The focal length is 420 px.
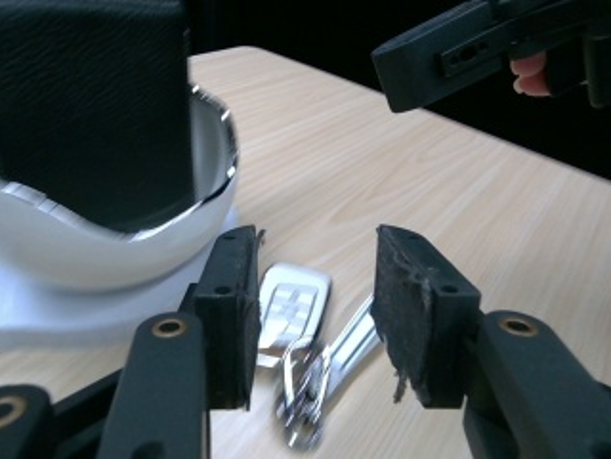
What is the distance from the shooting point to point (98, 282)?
0.181 meters

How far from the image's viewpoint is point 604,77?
5.73 inches

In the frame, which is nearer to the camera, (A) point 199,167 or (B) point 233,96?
(A) point 199,167

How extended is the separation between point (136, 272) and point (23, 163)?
2.50 inches

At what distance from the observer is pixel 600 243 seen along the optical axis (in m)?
0.337

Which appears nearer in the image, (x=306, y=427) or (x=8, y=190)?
(x=8, y=190)

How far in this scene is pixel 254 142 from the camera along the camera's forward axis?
14.78 inches

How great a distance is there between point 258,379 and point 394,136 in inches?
12.10

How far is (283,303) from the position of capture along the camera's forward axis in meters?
0.236

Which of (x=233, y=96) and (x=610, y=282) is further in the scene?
(x=233, y=96)

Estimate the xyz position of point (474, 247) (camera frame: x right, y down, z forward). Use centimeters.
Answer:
(12.2, 1.3, 30.6)

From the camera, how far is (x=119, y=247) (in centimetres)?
16.3

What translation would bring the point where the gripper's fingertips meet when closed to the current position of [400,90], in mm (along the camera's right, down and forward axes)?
(30, -57, 35)

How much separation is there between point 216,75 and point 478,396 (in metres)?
0.496

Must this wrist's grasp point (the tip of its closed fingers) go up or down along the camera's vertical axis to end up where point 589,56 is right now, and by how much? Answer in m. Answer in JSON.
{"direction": "up", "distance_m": 0.065}

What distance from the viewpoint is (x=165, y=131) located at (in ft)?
0.667

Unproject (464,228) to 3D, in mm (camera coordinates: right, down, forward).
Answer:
(121, -1, 322)

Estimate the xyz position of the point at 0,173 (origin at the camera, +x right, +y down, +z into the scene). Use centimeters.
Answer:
(-12.1, -2.2, 15.7)

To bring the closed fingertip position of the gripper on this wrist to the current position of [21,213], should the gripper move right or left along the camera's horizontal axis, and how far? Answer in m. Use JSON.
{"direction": "left", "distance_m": 0.107}

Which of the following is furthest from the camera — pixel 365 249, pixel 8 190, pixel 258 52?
pixel 258 52

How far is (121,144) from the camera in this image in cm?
18.8

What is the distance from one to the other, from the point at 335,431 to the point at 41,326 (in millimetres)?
143

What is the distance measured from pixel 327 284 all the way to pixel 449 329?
188mm

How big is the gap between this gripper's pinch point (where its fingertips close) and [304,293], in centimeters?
13.4

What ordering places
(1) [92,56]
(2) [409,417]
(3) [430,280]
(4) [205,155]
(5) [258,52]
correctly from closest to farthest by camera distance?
(3) [430,280], (1) [92,56], (2) [409,417], (4) [205,155], (5) [258,52]

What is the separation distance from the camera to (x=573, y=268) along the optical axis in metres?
0.307

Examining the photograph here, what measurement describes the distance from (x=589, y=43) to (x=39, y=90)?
0.198 metres
